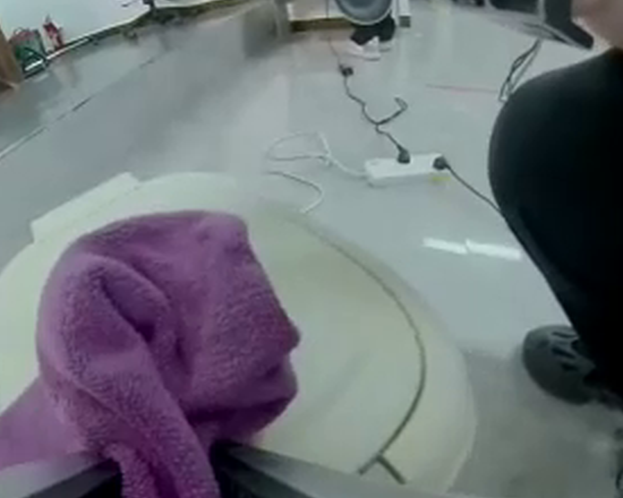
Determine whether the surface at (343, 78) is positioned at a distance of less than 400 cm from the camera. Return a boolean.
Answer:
true
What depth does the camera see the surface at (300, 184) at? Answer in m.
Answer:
0.951 m
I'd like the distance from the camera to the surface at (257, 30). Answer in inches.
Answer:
87.3 in
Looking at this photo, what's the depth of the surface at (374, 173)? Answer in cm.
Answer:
94.2 cm
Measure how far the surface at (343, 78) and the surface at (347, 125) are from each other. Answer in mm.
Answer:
568 mm
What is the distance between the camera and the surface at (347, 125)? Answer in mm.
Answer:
1215 mm
